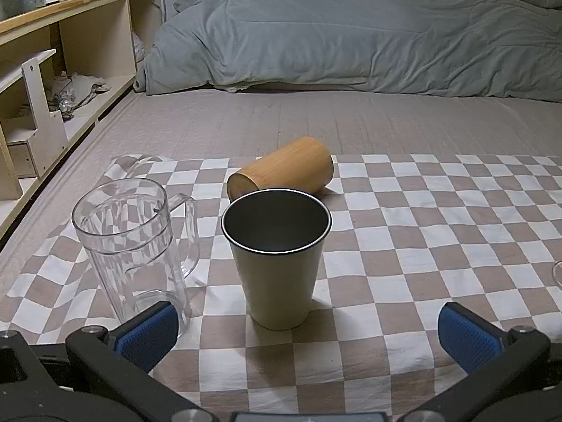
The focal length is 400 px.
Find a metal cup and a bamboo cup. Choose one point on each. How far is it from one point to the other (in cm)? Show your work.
Metal cup: at (275, 229), depth ~ 34.5 cm
Bamboo cup: at (301, 164), depth ~ 46.2 cm
Difference in the image plane ~ 7.4 cm
Depth difference = 46.2 - 34.5 = 11.7 cm
Straight-line distance = sqrt(difference in the image plane**2 + depth difference**2) = sqrt(7.4**2 + 11.7**2) = 13.8 cm
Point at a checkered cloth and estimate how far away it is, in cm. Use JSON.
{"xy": [424, 231], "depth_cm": 45.6}
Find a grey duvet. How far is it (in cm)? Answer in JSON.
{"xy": [316, 26], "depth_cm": 105.1}
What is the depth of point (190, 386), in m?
0.29
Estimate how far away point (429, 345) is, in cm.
32.5
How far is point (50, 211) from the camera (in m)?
0.54
